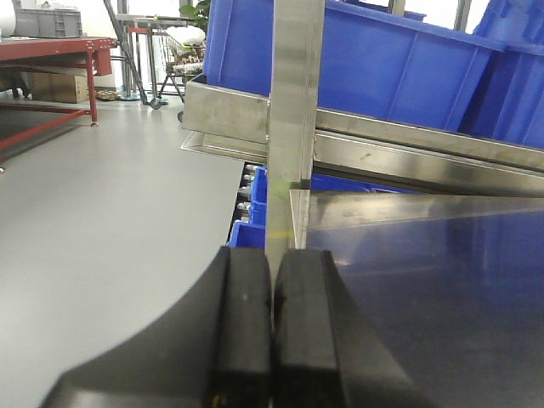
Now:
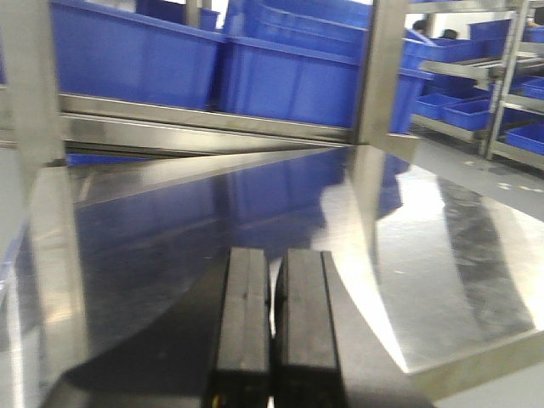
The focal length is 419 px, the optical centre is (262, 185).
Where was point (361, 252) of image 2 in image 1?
out of view
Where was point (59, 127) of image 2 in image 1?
[311, 145]
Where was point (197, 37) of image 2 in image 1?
[469, 45]
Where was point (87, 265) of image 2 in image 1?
hidden
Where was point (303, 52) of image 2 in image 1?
out of view
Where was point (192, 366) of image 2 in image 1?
on the gripper
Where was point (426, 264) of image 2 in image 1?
out of view
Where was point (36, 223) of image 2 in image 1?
hidden
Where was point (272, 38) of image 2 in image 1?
out of view
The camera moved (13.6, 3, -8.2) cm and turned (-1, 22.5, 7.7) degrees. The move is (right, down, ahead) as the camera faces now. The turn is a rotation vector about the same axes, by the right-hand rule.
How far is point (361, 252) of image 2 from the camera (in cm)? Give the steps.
Match in image 1: out of view, so can't triangulate
Depth ~ 44.8 cm
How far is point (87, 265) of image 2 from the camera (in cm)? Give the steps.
Match in image 1: hidden, so can't triangulate
Depth ~ 38.2 cm
